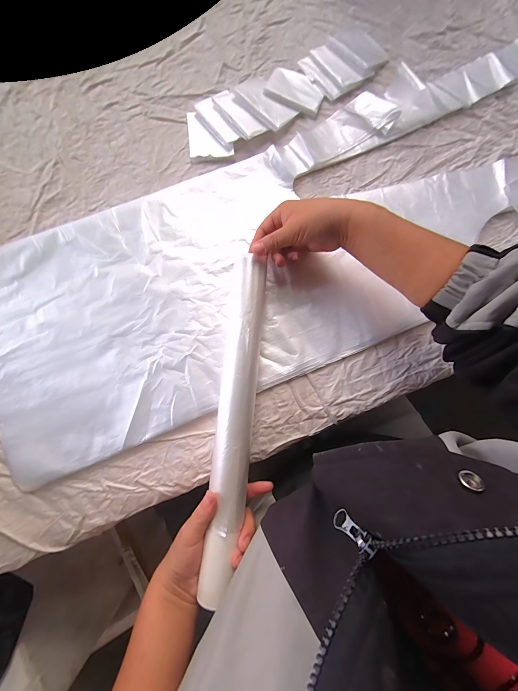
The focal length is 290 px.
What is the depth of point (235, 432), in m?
0.300
